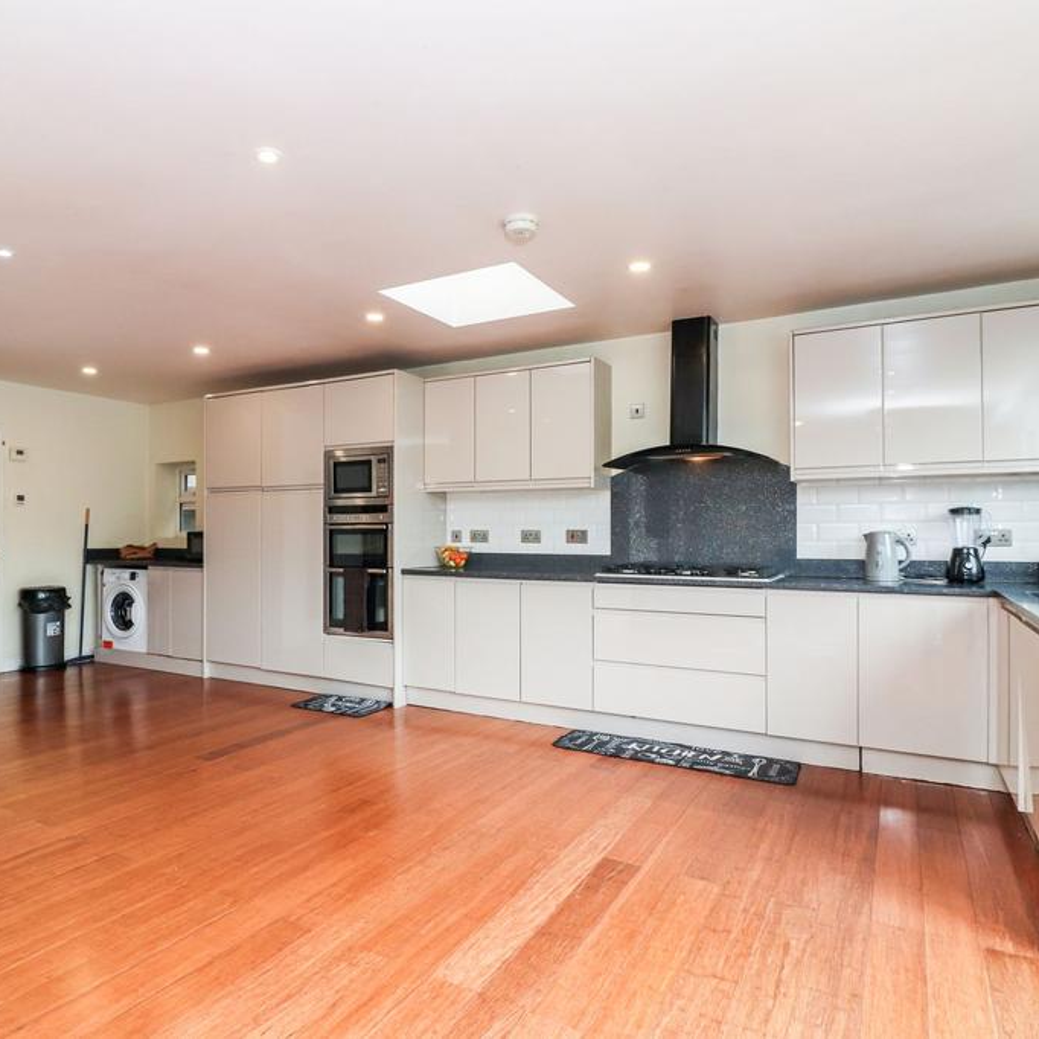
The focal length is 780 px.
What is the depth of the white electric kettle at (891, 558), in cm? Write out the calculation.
Endpoints: (888, 529), (888, 586)
True span ~ 28.9 cm
Apparent span = 586 - 529 = 57 px
Depth = focal length * true span / apparent span = 780 * 28.9 / 57 = 395.5 cm
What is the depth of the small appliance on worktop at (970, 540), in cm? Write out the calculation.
Endpoints: (970, 505), (966, 585)
True span ~ 40.4 cm
Apparent span = sqrt((970 - 966)**2 + (585 - 505)**2) = 80 px
Depth = focal length * true span / apparent span = 780 * 40.4 / 80 = 393.9 cm
